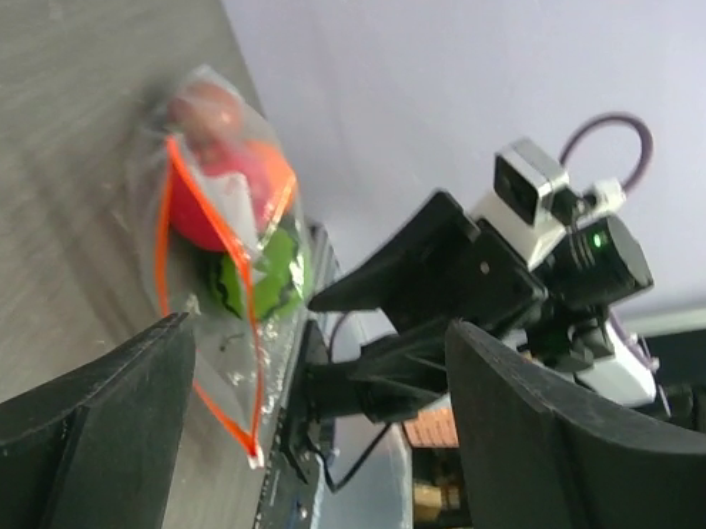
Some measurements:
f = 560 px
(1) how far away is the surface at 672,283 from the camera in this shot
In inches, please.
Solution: I'd say 35.4 inches.
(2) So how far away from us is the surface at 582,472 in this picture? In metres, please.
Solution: 0.073 metres, roughly.
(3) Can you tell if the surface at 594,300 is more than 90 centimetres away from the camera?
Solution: No.
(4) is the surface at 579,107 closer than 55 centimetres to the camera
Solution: No.
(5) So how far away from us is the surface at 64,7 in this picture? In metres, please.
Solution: 0.352 metres or so.
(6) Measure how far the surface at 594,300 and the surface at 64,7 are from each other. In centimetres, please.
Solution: Approximately 41.1 centimetres.
